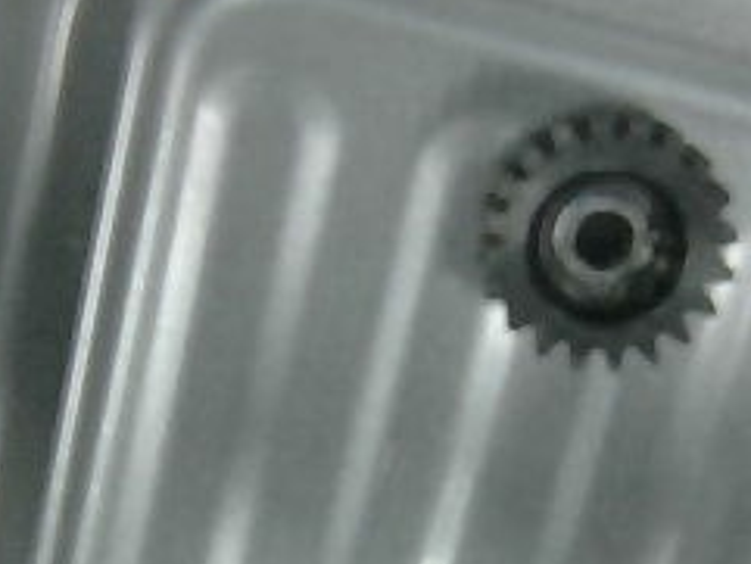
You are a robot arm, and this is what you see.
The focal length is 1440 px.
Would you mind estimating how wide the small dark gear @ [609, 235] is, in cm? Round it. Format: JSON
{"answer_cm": 2}
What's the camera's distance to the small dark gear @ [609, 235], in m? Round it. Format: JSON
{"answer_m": 0.12}
